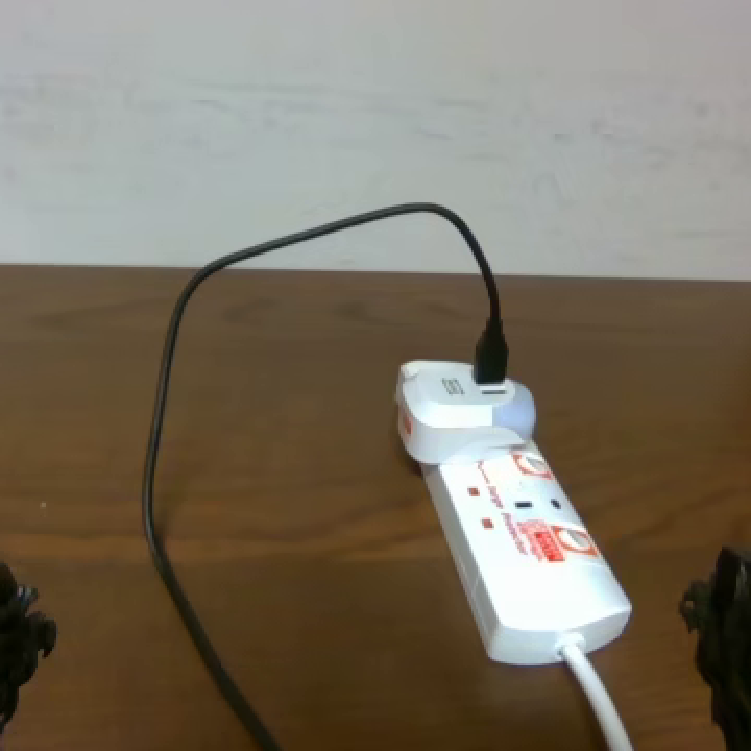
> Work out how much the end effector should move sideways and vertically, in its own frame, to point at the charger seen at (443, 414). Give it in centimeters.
4.7 cm to the right, 9.3 cm down.
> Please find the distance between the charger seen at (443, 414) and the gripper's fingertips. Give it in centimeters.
25.8 cm.
